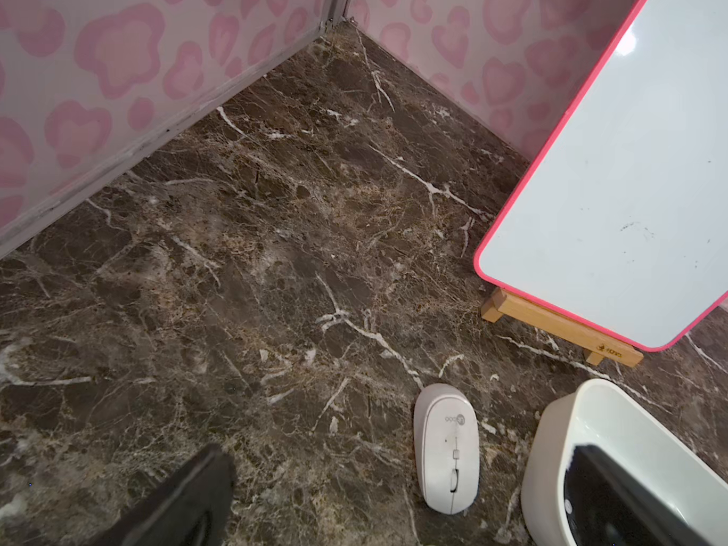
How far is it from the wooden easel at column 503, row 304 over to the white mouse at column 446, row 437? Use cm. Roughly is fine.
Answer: around 13 cm
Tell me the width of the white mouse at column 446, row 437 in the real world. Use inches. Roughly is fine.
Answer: around 2 in
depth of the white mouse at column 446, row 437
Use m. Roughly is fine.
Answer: around 0.31 m
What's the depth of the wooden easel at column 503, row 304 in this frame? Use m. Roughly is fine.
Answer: around 0.37 m
